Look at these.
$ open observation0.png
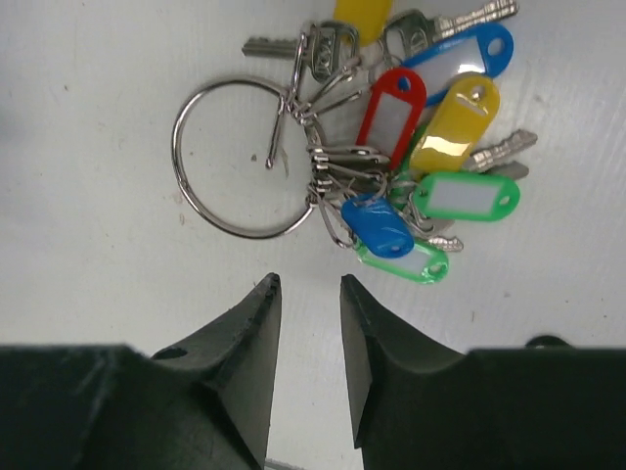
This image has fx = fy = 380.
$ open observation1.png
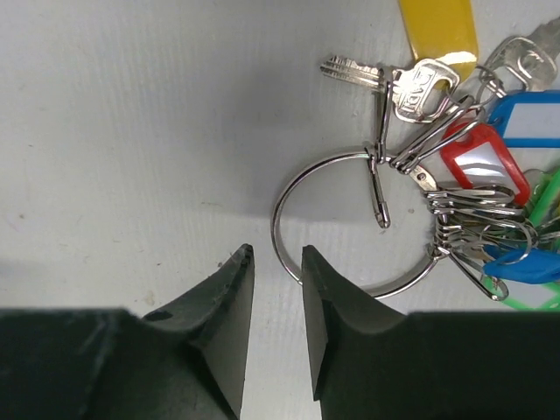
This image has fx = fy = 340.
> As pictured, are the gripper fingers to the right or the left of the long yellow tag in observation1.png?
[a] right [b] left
[b] left
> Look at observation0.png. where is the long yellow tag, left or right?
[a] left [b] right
[b] right
